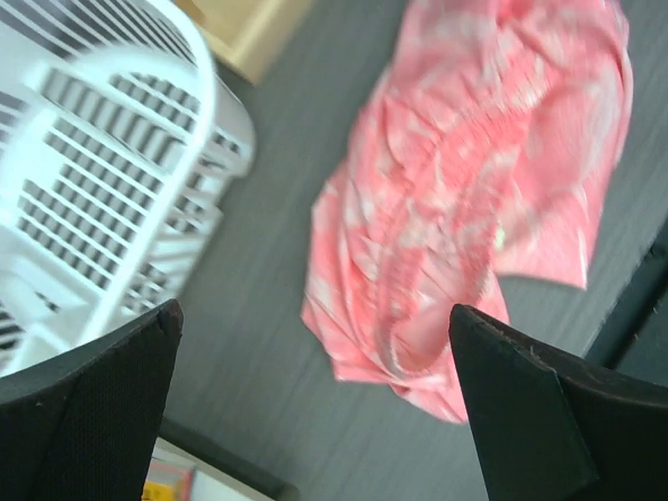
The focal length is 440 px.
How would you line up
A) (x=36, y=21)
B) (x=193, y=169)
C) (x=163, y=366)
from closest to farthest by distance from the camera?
(x=163, y=366), (x=193, y=169), (x=36, y=21)

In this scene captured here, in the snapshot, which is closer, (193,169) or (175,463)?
(193,169)

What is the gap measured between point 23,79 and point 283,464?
0.517 m

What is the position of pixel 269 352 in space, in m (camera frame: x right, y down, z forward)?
(-0.070, 0.112, 0.482)

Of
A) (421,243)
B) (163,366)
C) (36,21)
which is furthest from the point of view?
(36,21)

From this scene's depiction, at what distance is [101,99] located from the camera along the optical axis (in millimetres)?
490

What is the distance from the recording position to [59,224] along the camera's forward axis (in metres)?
0.531

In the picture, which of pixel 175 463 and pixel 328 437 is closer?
pixel 175 463

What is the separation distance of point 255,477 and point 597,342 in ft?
1.254

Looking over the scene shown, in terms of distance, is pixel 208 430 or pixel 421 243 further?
pixel 208 430

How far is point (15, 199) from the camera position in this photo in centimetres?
54.1

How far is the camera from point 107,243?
518 millimetres

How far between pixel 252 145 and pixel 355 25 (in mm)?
169

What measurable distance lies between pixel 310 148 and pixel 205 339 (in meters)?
0.243

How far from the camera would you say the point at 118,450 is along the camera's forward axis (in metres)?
0.101

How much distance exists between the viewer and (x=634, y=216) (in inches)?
16.30

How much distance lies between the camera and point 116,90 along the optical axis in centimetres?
51.7

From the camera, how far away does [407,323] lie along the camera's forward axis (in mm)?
416

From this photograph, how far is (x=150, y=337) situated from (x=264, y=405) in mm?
391

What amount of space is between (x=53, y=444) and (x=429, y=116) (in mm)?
396

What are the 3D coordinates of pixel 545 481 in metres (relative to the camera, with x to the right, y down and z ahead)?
(0.042, 0.046, 0.087)

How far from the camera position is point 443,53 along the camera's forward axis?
0.393 m

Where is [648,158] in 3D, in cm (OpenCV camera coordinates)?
(29.4, -8.6, 41.3)
